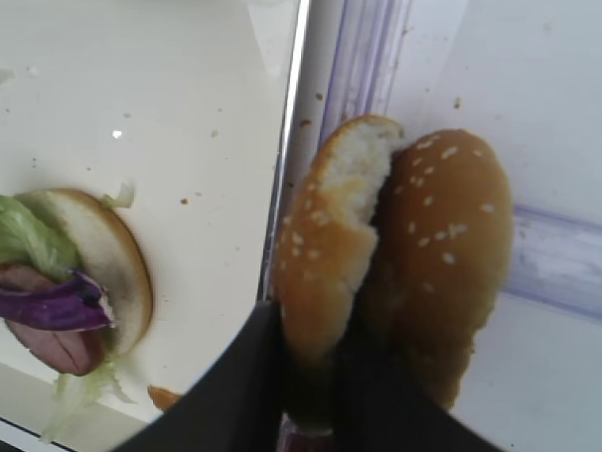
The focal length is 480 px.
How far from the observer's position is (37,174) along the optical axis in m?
0.229

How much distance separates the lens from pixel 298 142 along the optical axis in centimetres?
18.5

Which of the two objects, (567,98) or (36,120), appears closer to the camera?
(567,98)

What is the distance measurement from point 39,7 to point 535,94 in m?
0.194

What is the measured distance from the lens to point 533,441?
0.652 ft

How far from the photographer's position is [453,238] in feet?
0.340

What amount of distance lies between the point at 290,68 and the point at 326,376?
0.115m

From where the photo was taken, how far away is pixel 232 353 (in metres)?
0.093

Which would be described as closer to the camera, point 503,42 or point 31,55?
point 503,42

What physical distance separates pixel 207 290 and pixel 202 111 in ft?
0.264

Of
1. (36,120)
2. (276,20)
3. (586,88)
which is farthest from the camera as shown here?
(36,120)

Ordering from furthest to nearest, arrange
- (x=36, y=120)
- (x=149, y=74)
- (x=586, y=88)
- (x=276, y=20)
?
(x=36, y=120)
(x=149, y=74)
(x=276, y=20)
(x=586, y=88)

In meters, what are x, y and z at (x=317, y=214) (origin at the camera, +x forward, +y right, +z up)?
(0.099, 0.003, 0.002)

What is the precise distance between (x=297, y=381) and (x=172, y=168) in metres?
0.128

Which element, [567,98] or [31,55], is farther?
[31,55]

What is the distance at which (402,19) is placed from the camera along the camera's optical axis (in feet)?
0.520

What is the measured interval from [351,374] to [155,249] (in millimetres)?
158

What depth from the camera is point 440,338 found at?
0.350 ft

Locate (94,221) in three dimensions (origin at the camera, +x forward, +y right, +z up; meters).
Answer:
(0.214, -0.090, 0.002)

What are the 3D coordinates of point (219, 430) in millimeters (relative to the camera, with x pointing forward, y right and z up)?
(69, -11, -28)

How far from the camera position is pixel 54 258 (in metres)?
0.210

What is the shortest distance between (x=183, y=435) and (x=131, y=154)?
0.164 metres

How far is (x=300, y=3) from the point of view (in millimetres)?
166
